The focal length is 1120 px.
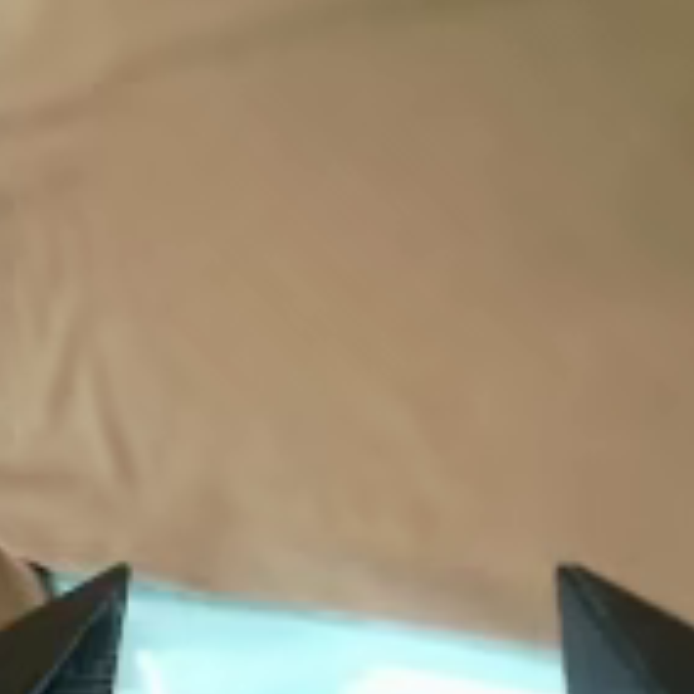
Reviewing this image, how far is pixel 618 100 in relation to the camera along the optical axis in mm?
240

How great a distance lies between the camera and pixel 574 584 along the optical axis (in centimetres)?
18.7

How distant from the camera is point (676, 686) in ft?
0.479

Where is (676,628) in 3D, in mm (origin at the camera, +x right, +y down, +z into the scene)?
(48, 41, 164)

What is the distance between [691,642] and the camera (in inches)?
6.20

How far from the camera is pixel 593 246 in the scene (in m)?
0.252

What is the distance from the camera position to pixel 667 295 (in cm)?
24.3

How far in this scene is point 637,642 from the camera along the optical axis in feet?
0.523

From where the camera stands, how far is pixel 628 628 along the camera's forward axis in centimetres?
16.4

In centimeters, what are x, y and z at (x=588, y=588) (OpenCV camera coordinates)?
(3.9, 3.9, 18.2)

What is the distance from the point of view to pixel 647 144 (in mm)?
238
